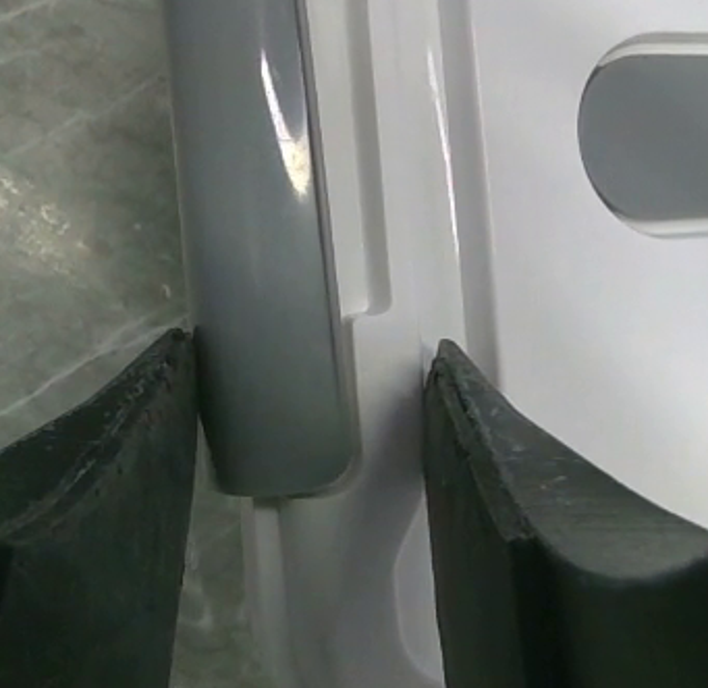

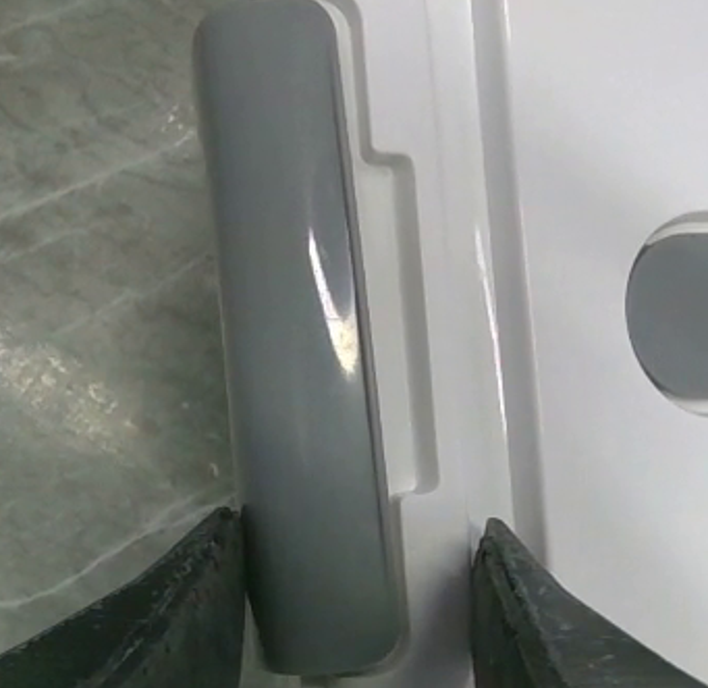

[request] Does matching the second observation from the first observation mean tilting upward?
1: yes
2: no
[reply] 1
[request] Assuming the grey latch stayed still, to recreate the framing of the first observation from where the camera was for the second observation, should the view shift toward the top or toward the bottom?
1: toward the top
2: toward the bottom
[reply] 2
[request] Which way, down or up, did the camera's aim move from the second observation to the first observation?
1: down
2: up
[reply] 1
